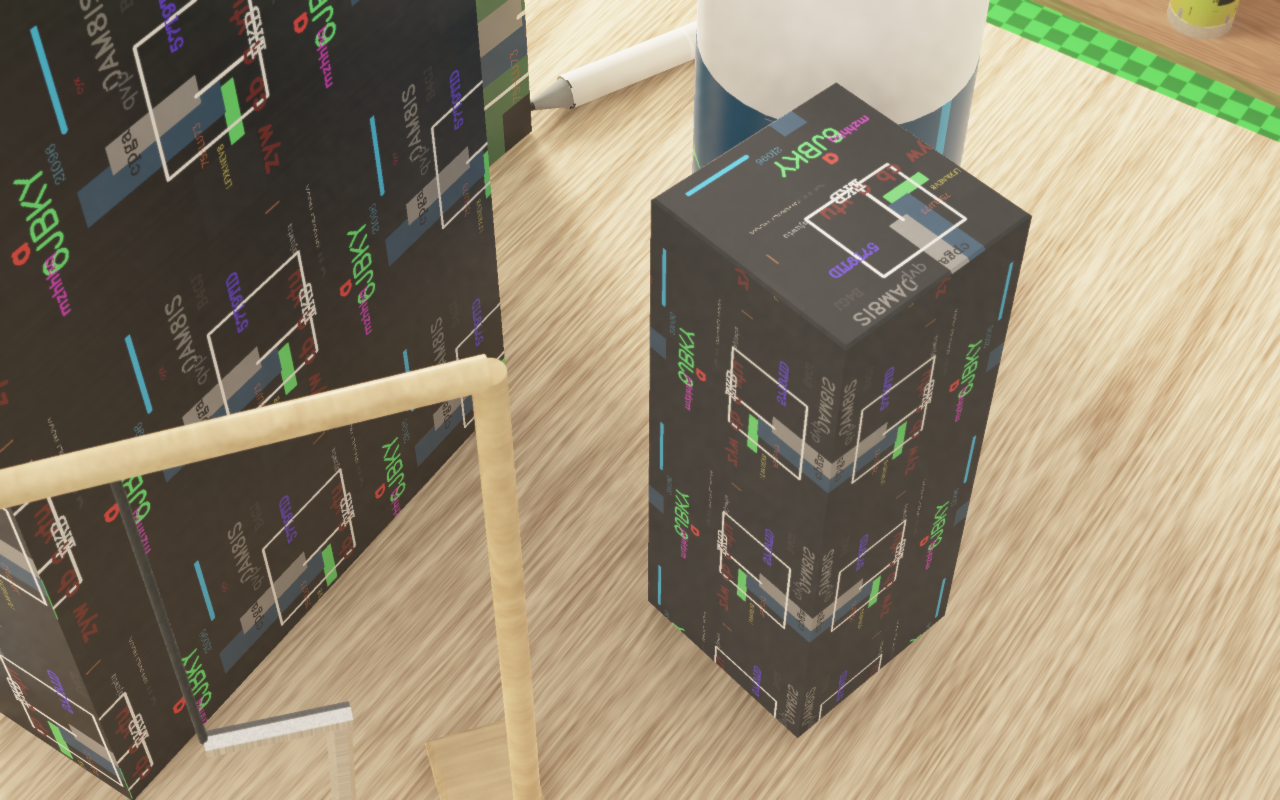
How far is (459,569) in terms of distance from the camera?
658 mm

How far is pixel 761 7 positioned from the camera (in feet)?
1.796

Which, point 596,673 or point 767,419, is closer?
point 767,419

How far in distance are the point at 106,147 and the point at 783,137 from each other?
0.177 metres

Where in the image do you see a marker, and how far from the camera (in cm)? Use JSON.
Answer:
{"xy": [619, 70], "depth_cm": 80.5}

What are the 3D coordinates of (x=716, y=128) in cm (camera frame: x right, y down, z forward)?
(2.4, -8.4, 59.8)

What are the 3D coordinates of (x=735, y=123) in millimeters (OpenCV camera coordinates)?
(29, -84, 587)

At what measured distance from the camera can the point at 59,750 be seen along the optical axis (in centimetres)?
61.0

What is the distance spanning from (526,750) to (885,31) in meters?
0.227

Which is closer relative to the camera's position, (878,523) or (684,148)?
(878,523)

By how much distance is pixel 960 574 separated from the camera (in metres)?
0.656

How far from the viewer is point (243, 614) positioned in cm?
60.9

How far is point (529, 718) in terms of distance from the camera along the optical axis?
1.475 feet

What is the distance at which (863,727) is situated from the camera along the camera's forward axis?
61.8cm

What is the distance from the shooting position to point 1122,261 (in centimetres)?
75.1

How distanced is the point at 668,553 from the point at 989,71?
314 mm

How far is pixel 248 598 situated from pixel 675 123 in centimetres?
29.8

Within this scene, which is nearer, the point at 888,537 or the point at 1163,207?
the point at 888,537
